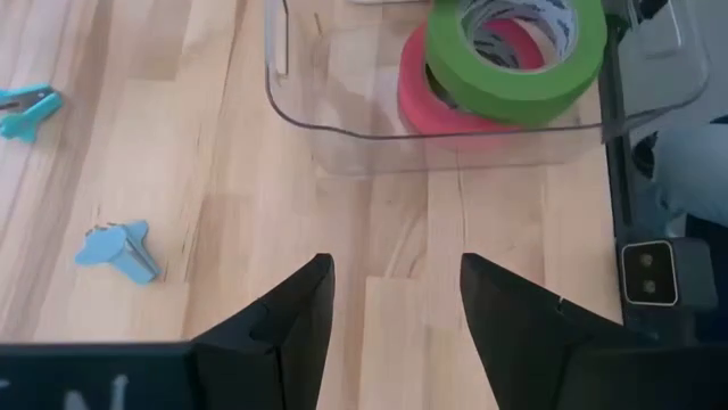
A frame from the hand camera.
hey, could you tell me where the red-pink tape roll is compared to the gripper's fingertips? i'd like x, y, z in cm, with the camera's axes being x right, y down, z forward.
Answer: [4.1, -9.2, 18.8]
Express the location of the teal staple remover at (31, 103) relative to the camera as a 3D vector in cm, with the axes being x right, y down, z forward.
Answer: [-29.3, -9.2, 31.8]
